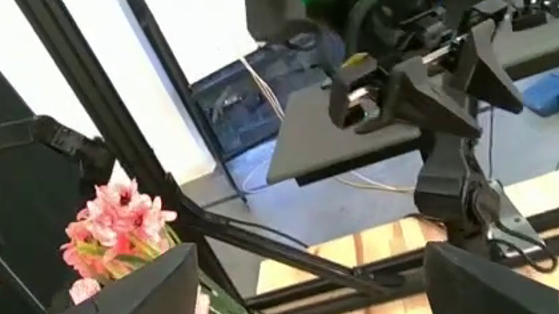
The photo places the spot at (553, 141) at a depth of 2.19 m.
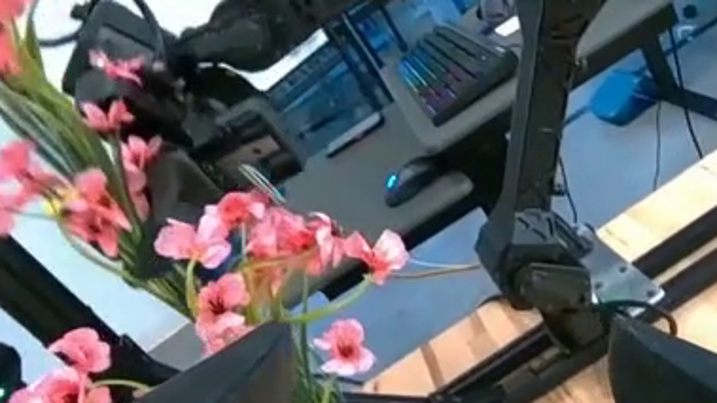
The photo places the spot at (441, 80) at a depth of 1.05 m.
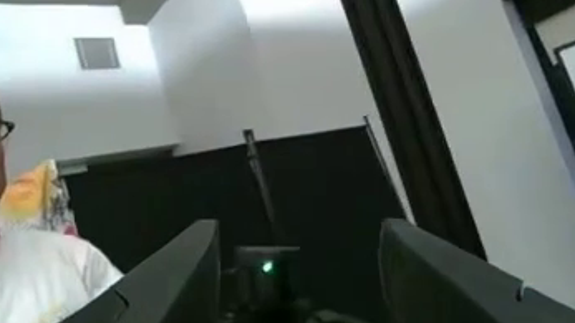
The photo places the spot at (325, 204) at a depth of 2.51 m.
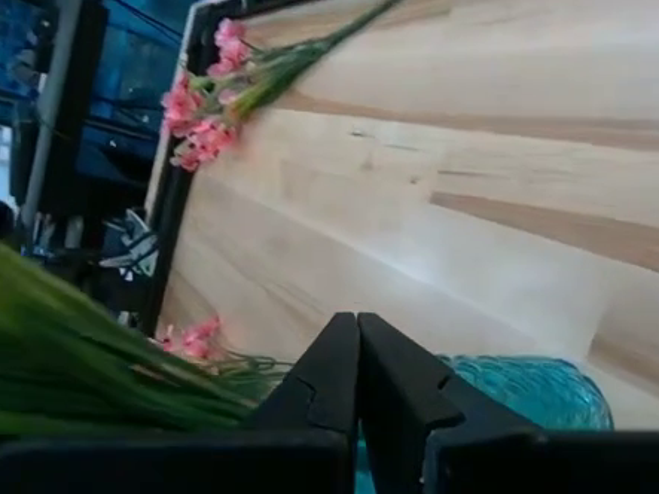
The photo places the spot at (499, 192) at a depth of 0.24 m.
